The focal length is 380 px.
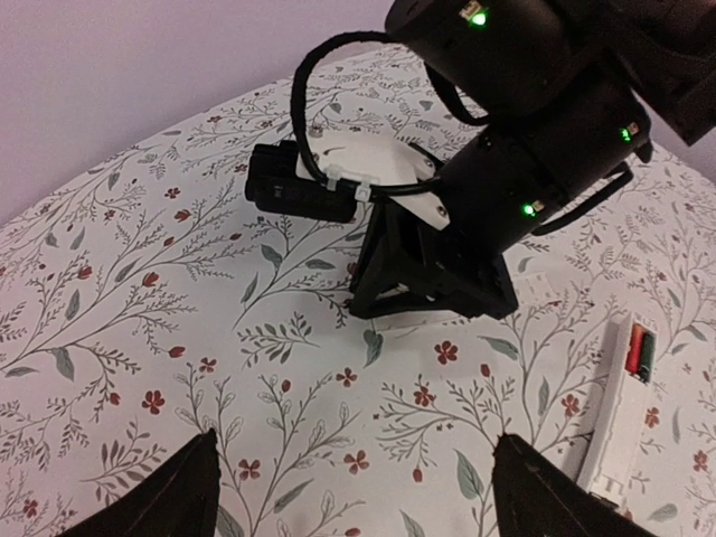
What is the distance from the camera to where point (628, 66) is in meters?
0.11

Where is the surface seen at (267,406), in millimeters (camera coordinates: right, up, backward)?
(-54, -87, -219)

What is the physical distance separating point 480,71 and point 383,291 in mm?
155

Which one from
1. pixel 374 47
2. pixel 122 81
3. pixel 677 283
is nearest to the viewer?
pixel 677 283

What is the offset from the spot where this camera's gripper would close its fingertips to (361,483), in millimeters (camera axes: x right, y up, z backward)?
(3, -72, -97)

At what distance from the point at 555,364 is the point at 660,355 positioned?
0.356 ft

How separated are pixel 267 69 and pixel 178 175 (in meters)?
0.25

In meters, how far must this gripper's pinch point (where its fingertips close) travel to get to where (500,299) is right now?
0.12

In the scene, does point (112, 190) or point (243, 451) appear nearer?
point (243, 451)

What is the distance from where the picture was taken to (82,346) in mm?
236

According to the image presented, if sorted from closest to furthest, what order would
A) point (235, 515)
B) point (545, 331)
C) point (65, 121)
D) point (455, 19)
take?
point (455, 19) → point (235, 515) → point (545, 331) → point (65, 121)

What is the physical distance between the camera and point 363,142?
0.18 metres

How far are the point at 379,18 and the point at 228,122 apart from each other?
1.253ft

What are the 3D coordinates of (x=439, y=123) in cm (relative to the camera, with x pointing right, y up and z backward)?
(10.1, 16.9, -43.3)

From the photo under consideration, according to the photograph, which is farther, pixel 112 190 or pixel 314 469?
pixel 112 190

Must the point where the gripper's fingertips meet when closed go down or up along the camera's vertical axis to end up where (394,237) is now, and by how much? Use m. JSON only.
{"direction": "up", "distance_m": 0.065}

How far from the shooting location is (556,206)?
15.9cm

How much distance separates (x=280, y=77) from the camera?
53.5 centimetres

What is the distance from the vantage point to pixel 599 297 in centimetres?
27.4

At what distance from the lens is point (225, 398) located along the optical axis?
0.724ft

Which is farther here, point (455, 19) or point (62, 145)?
point (62, 145)

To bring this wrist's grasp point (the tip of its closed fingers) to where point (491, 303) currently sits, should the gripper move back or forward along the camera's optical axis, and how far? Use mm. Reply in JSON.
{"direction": "forward", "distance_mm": 88}

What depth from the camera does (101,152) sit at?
39.2 cm

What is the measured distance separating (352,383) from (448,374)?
61 millimetres

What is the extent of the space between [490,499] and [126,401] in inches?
9.34

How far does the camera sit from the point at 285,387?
22.8 centimetres

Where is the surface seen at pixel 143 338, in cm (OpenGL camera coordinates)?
(-15.3, -5.4, -24.5)
